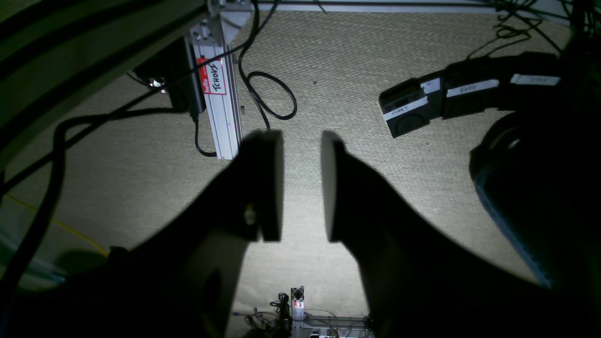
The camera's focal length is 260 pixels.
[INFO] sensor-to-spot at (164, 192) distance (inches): 36.3
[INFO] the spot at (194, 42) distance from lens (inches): 19.6
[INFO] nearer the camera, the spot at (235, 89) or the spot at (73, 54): spot at (73, 54)
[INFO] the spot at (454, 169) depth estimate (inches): 30.7
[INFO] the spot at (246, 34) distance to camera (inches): 21.8
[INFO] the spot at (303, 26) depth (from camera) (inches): 21.5
